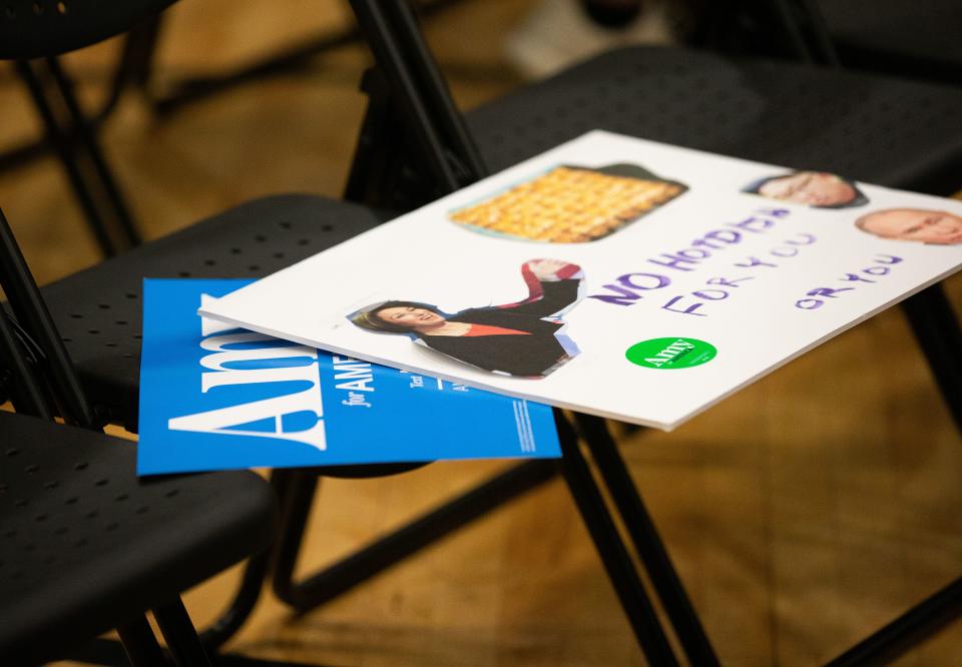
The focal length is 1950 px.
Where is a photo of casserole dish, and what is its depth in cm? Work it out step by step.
Position in the image: (571, 204)
Endpoints: (453, 220), (685, 186)
Apparent size = √((685 - 453)² + (220 - 186)²) = 234 px
Actual size ≈ 25.5 cm
Depth = focal length · actual size / apparent size = 1950 · 25.5 / 234 = 212.5 cm
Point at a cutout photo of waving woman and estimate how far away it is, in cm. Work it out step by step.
Position in the image: (493, 325)
Endpoints: (355, 323), (579, 299)
Apparent size = √((579 - 355)² + (323 - 299)²) = 225 px
Actual size ≈ 21.5 cm
Depth = focal length · actual size / apparent size = 1950 · 21.5 / 225 = 186.3 cm
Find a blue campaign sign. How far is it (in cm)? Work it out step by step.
Position in the image: (303, 400)
Endpoints: (140, 373), (558, 448)
Apparent size = √((558 - 140)² + (448 - 373)²) = 425 px
Actual size ≈ 38.6 cm
Depth = focal length · actual size / apparent size = 1950 · 38.6 / 425 = 177.1 cm
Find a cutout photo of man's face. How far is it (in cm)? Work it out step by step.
Position in the image: (810, 189)
Endpoints: (759, 187), (857, 192)
Apparent size = √((857 - 759)² + (192 - 187)²) = 98 px
Actual size ≈ 10.6 cm
Depth = focal length · actual size / apparent size = 1950 · 10.6 / 98 = 210.9 cm
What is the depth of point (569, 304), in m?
1.886
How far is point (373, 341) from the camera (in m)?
1.845
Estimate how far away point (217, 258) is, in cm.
221.0
